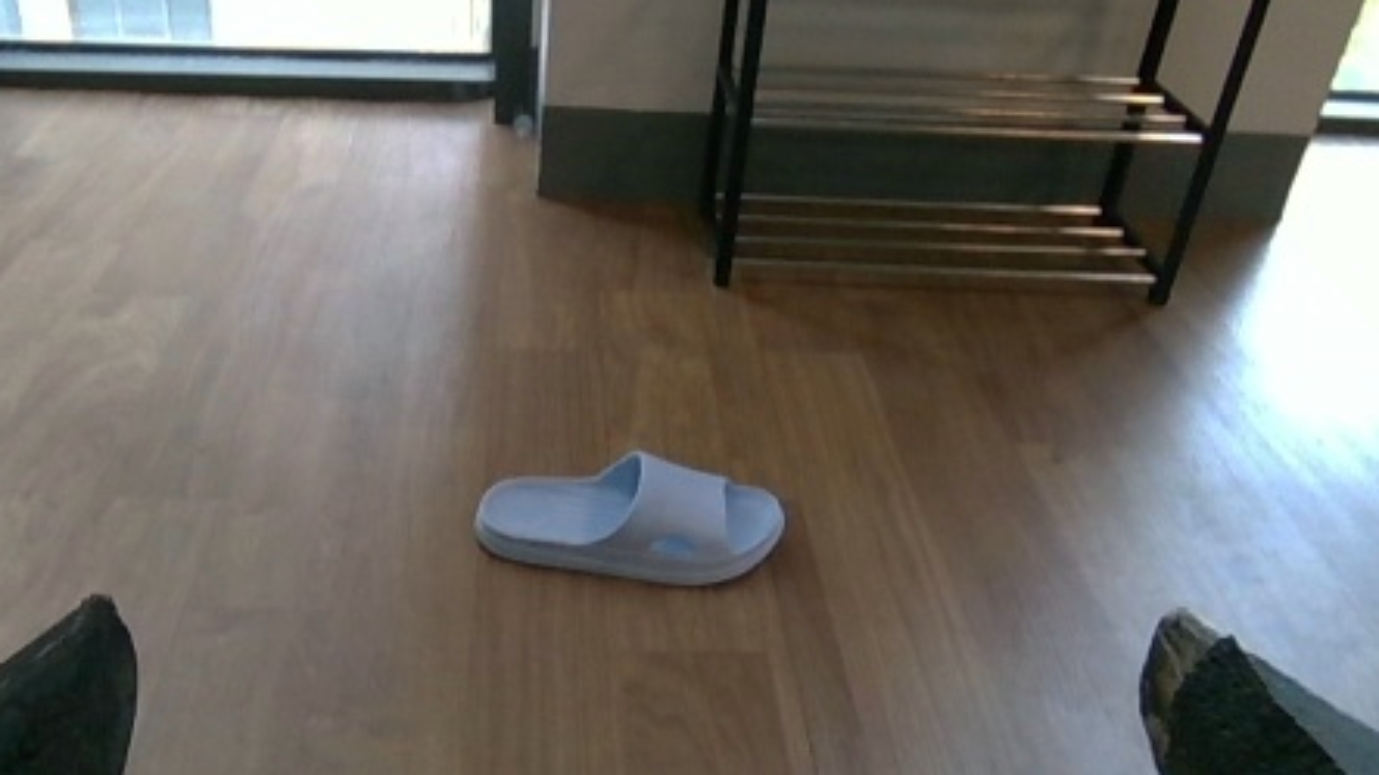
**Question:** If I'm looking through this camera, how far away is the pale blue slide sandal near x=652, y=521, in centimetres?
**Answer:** 85.8 cm

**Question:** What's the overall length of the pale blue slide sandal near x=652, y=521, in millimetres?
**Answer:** 212 mm

